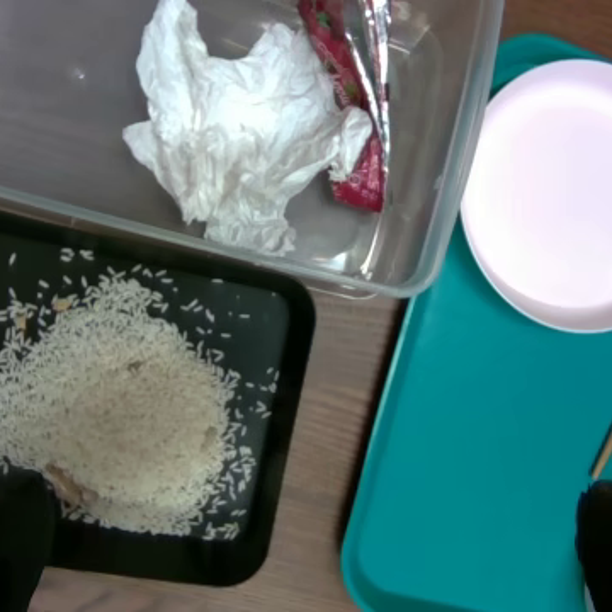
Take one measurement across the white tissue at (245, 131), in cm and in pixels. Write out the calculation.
Physical size ~ 12.5 cm
Endpoints: (147, 107), (355, 160)
Apparent size = sqrt((355 - 147)**2 + (160 - 107)**2) = 215 px
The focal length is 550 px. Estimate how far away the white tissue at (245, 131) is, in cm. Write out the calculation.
Depth = focal length * physical size / apparent size = 550 * 12.5 / 215 = 32.0 cm
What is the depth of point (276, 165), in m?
0.332
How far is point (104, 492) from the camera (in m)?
0.344
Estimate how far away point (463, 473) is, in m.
0.386
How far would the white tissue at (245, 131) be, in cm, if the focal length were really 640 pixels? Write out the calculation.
Depth = focal length * physical size / apparent size = 640 * 12.5 / 215 = 37.2 cm
